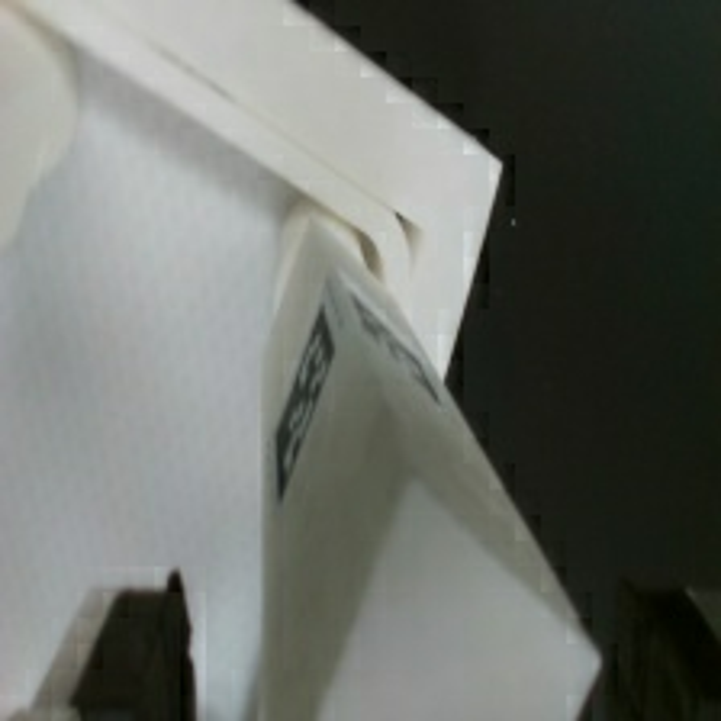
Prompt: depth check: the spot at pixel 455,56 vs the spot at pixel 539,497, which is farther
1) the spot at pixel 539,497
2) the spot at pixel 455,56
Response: 1

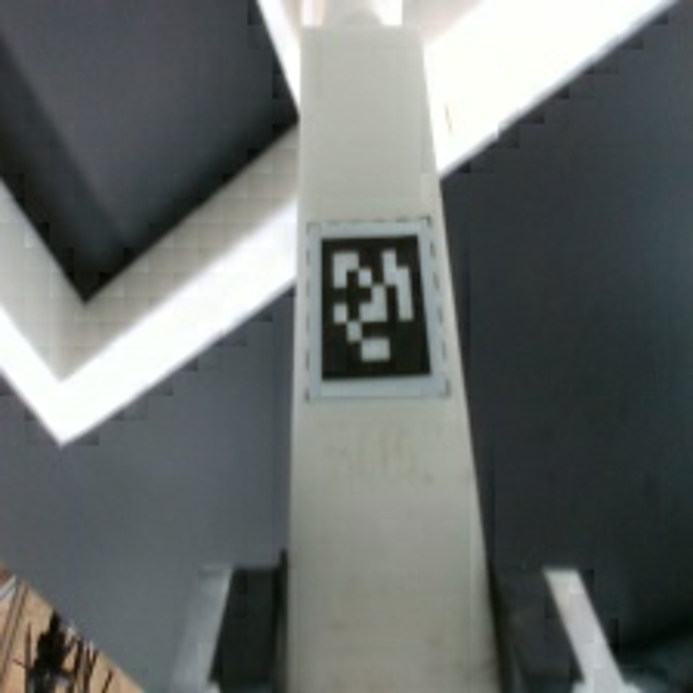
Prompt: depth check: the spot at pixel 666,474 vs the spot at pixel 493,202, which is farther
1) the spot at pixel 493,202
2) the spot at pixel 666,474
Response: 2

